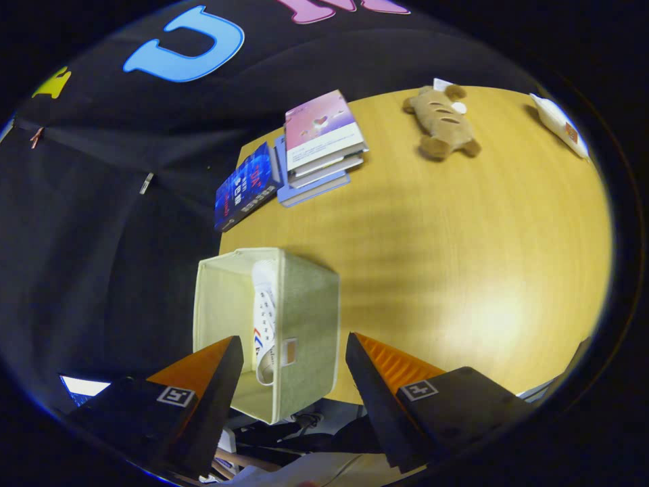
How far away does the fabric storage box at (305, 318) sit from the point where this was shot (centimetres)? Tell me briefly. Looking through the camera, the fabric storage box at (305, 318) is about 26.8 centimetres away.
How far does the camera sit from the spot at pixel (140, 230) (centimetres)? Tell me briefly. Seen from the camera, the spot at pixel (140, 230) lies at a depth of 67.4 centimetres.
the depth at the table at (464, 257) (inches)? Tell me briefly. From the lens, the table at (464, 257) is about 11.5 inches away.
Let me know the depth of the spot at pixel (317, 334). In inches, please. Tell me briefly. The depth of the spot at pixel (317, 334) is 11.5 inches.
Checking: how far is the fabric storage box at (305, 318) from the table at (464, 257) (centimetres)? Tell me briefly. Going straight from the fabric storage box at (305, 318) to the table at (464, 257) covers 25.6 centimetres.
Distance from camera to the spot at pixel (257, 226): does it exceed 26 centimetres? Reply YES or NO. YES
